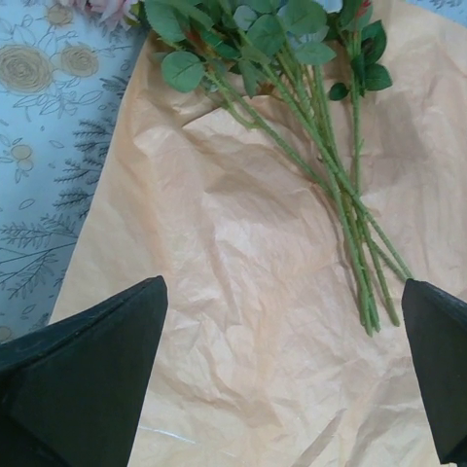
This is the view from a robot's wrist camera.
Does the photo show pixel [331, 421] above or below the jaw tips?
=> below
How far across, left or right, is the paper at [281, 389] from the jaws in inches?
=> 0.2 in left
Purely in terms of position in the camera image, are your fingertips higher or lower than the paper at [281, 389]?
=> higher
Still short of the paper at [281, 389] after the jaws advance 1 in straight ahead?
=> yes
